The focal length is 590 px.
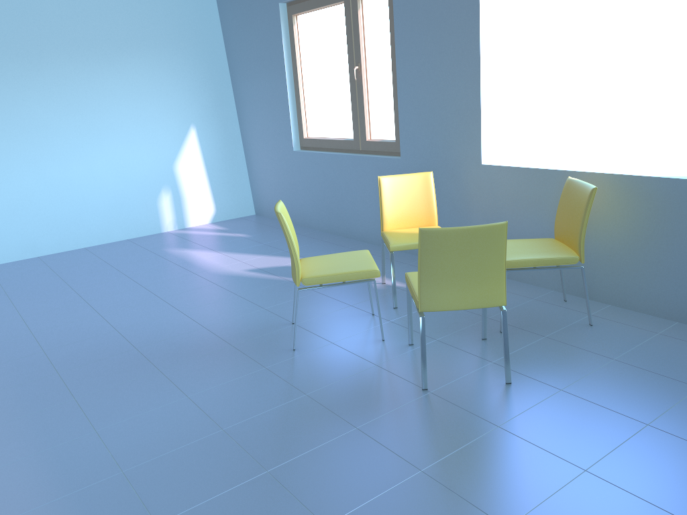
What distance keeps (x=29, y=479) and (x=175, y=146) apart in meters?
4.22

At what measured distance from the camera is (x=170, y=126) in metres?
5.81

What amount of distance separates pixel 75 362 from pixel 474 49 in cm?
285

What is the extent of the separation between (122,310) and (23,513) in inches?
75.4

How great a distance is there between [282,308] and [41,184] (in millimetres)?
2963

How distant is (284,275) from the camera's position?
13.7 feet

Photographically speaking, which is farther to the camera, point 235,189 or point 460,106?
point 235,189

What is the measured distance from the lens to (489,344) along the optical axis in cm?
287

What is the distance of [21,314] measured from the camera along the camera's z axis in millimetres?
3815

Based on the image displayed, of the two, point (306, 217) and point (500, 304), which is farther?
point (306, 217)

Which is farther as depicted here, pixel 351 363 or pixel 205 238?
pixel 205 238

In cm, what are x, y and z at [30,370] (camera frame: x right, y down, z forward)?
(-157, 57, 299)

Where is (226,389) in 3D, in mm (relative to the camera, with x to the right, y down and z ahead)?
(-518, 586, 2630)

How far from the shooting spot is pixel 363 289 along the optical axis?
3781 mm

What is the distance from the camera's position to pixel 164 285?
4.17 m

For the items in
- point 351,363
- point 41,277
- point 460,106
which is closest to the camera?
point 351,363

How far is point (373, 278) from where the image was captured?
2.93m

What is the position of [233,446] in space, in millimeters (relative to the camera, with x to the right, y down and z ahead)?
(-409, 700, 2204)

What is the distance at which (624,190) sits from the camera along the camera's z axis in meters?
3.01

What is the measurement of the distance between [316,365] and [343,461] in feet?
2.50

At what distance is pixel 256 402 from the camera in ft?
8.20

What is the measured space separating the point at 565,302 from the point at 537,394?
1063 millimetres

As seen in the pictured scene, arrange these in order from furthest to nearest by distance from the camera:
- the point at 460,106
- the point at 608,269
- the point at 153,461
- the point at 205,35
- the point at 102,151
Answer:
the point at 205,35 → the point at 102,151 → the point at 460,106 → the point at 608,269 → the point at 153,461
